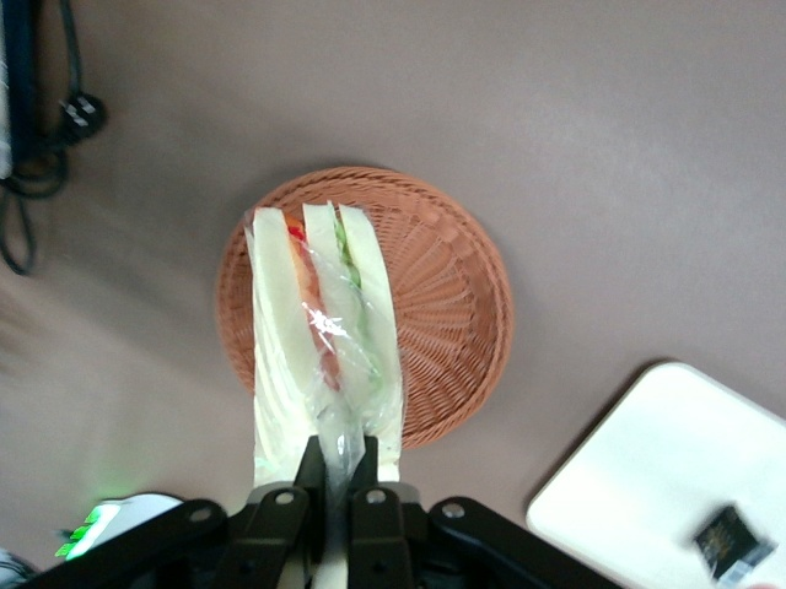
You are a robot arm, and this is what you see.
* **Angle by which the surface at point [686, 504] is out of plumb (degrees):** 90 degrees
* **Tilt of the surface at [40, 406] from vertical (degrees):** 90 degrees
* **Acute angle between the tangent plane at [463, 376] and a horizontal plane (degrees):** 59 degrees
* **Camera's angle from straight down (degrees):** 20 degrees
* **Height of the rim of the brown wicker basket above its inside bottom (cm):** 4.3cm
